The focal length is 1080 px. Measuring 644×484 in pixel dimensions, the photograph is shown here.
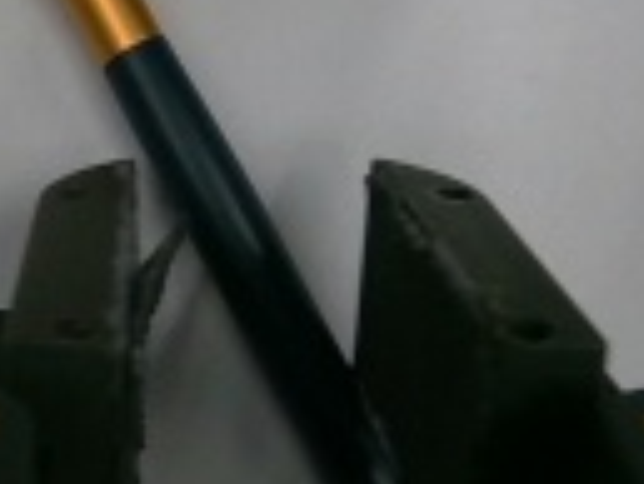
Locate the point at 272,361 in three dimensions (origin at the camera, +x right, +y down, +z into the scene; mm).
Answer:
(-5, 12, 110)

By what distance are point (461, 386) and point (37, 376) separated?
0.093ft

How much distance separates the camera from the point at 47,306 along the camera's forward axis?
7.2 centimetres

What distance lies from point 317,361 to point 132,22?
3.9cm

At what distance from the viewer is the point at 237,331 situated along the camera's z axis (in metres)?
0.112

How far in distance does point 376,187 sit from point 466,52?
1.48 inches

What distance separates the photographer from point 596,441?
0.236 ft

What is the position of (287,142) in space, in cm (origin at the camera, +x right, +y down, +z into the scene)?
(-0.4, -1.1, 11.6)

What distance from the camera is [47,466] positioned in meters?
0.069

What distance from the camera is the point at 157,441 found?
0.109 metres

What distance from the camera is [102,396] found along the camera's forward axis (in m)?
0.069

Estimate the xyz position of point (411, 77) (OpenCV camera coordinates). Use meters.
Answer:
(0.009, -0.018, 0.121)

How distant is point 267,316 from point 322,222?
0.044 feet

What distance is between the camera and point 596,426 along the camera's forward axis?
0.072 m

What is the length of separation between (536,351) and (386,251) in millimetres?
21

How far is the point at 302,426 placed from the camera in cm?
11.1

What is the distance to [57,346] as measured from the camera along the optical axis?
0.068 m
